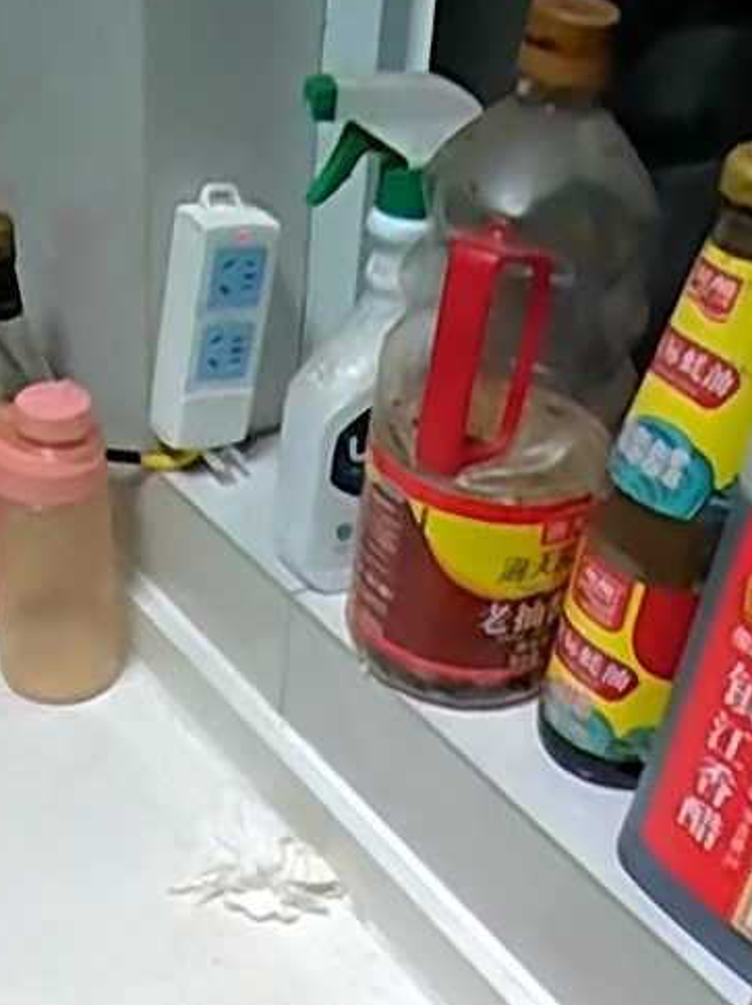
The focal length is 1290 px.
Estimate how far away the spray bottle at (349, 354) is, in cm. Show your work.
Endpoints: (430, 73), (290, 572)
Actual size ≈ 25.4 cm
Size in pixels = sqrt((430 - 290)^2 + (572 - 73)^2) = 518 px
Distance from the camera = focal length * actual size / size in pixels = 1290 * 25.4 / 518 = 63.3 cm
